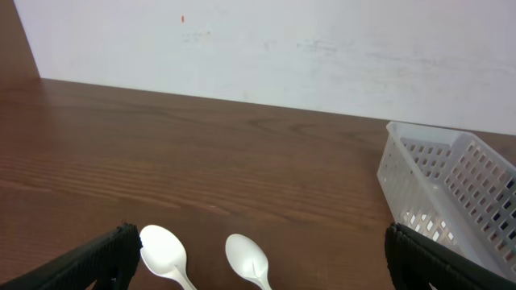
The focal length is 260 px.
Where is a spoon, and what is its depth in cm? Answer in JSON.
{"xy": [164, 253], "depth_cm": 25.9}
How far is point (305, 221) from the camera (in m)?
0.327
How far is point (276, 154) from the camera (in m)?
0.450
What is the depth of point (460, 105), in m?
0.587
